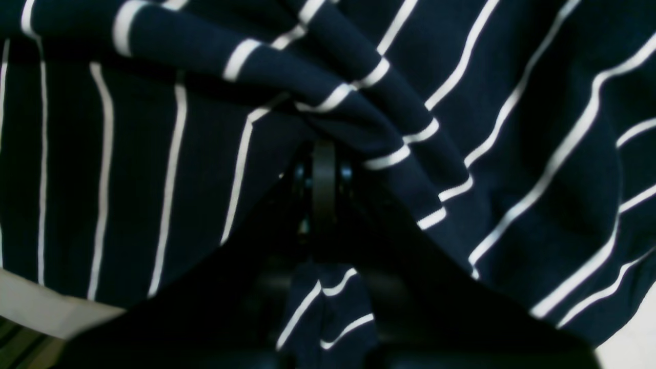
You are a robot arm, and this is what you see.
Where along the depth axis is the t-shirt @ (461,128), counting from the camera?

4.6 in

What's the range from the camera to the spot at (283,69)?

4.3 in

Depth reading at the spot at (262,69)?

4.2 in

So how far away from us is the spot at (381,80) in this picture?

4.4 in

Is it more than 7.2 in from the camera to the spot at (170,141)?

no

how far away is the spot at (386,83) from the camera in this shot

4.4 in

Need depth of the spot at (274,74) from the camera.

4.3 in

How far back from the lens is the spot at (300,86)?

4.3 in

